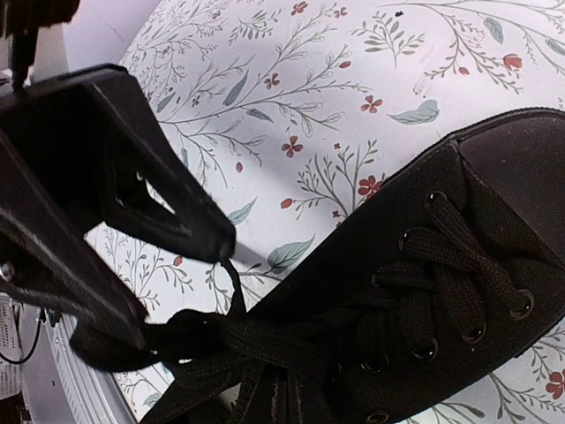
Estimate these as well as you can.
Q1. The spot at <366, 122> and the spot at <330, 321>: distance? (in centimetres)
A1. 11.2 cm

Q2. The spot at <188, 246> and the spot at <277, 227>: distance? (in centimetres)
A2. 8.7 cm

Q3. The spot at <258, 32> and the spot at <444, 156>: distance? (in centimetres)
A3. 21.0 cm

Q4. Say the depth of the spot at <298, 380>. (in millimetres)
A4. 73 mm

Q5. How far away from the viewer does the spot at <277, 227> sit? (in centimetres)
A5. 17.4 cm

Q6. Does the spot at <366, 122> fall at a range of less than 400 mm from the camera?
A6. Yes

